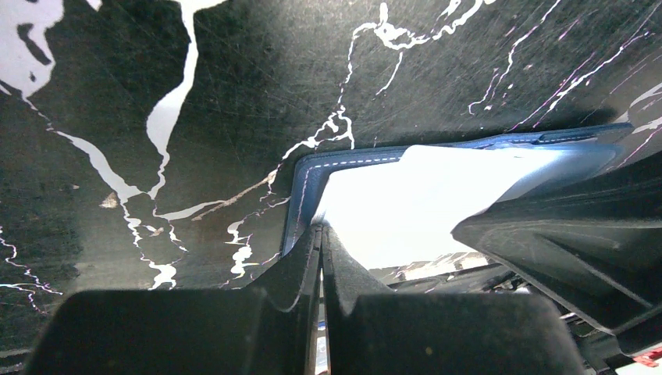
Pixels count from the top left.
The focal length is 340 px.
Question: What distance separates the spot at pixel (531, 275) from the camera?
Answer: 16.4 centimetres

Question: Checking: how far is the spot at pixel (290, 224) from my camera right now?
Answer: 13.9 centimetres

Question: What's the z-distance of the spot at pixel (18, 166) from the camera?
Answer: 7.9 centimetres

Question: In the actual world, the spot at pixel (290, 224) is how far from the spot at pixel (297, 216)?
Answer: 0.7 centimetres

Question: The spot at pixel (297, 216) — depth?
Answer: 13.4 centimetres

